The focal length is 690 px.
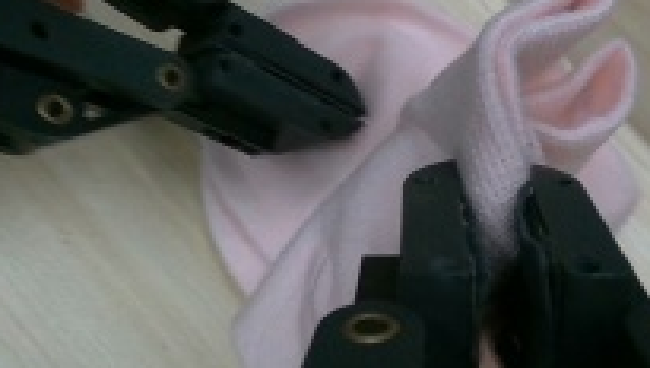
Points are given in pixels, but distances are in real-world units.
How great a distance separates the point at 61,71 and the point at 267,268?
70 mm

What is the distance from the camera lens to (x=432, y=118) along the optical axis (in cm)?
11.1

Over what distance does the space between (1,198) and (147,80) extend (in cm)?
7.2

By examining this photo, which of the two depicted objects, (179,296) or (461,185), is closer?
(461,185)

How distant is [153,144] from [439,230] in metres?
0.116

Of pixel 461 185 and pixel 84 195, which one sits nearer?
pixel 461 185

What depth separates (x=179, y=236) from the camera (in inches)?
6.99

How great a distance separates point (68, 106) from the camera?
0.124m

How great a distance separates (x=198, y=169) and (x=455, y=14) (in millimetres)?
82

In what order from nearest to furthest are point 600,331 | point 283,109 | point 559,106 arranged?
point 600,331 → point 559,106 → point 283,109

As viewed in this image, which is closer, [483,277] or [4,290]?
[483,277]

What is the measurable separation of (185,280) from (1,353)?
4.3 centimetres

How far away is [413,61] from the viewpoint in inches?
7.37

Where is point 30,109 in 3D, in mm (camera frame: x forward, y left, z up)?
(120, 47, 12)

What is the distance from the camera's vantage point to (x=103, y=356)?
170mm

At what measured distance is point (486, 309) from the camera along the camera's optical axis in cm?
8.9

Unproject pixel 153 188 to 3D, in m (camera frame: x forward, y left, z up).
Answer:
(0.180, 0.042, -0.001)

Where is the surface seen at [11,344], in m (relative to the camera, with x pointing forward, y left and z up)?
(0.171, 0.071, -0.037)

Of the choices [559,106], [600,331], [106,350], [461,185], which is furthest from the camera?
[106,350]

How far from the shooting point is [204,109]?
5.72 inches

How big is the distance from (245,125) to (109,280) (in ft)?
0.176

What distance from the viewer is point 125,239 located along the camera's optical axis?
17.7 cm

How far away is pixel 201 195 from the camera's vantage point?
0.180 meters
